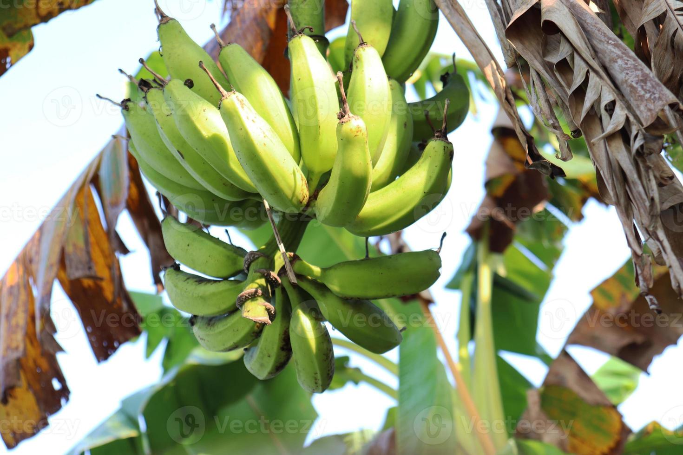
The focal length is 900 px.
the green banana at (312, 105) ↔ the banana fruit cluster at (287, 303) distance (cm) = 17.6
camera range to the spot at pixel (360, 327) (cm) = 78.3
the spot at pixel (201, 74) distance from the spot at pixel (360, 327) (cm) = 26.9
the spot at pixel (115, 288) or the spot at pixel (201, 74) farther away = spot at pixel (115, 288)
the green banana at (312, 105) camera depth (cm) = 76.6
